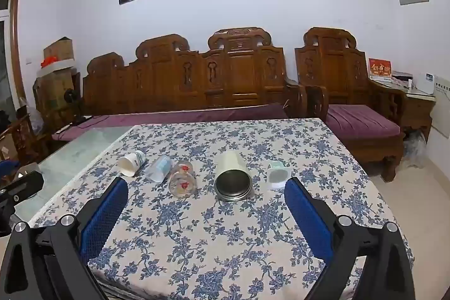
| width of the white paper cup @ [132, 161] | 2.4 inches |
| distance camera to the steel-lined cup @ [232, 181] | 18.4 inches |
